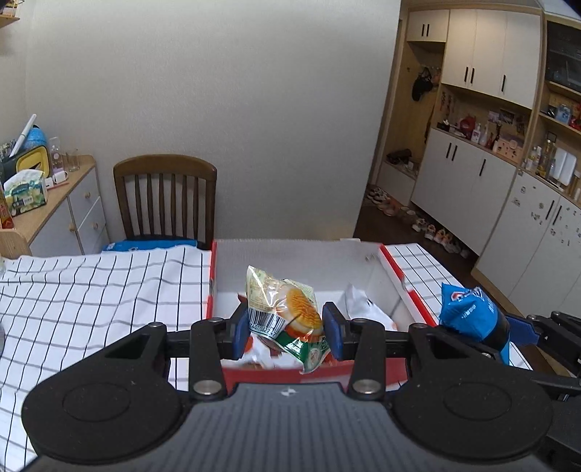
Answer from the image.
[request] Estimate the real-world distance between the point at (112, 151) and the point at (267, 36). Measure in m. No need to be exact. Digits only.
[reply] 0.7
[request] What's the z-distance of the point at (112, 151) from the camera (m)? No need to be exact. Digits only.
[reply] 0.9
[request] Is the point at (288, 212) at a shallower depth than the point at (477, 124)?
[reply] yes
[request] Of the point at (348, 287) and the point at (427, 145), is the latter farther from the camera?
[reply] yes
[request] Can you tell how far the point at (455, 237) is from the camera (m)? No need to be exact. Digits only.
[reply] 2.1
[request] Say how far the point at (477, 124) is from the point at (427, 145). Measure in m. No need to be exact. Digits only.
[reply] 0.6
